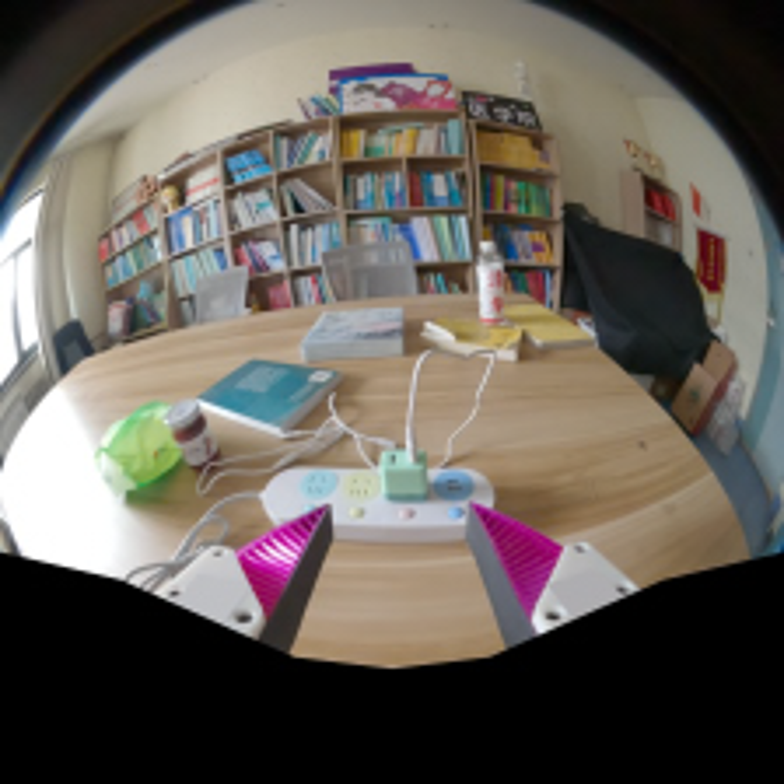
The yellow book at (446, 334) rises 40 mm from the table.
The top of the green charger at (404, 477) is 77 mm above the table.
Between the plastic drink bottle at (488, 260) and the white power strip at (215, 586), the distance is 696 mm.
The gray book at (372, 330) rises 45 mm from the table.
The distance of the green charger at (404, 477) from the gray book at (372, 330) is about 424 mm.
